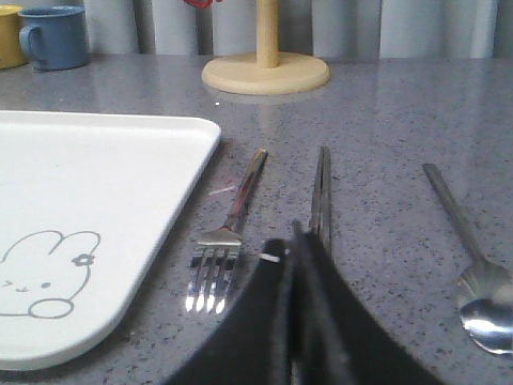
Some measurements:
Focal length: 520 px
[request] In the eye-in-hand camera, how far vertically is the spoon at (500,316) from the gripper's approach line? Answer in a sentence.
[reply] Offset is 8.9 centimeters down.
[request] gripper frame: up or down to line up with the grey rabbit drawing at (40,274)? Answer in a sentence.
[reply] Move the gripper down.
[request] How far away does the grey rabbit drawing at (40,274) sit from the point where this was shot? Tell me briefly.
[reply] 27.1 centimeters, roughly.
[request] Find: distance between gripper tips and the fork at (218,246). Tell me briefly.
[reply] My estimate: 17.8 centimeters.
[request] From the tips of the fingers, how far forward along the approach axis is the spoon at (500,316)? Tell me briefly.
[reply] About 9.7 centimeters.
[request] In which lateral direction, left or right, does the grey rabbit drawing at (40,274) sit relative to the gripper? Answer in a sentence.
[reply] The answer is left.
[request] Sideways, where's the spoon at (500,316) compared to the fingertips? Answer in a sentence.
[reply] That's 9.3 centimeters right.
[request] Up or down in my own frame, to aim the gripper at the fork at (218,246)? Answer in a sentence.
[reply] Go down.
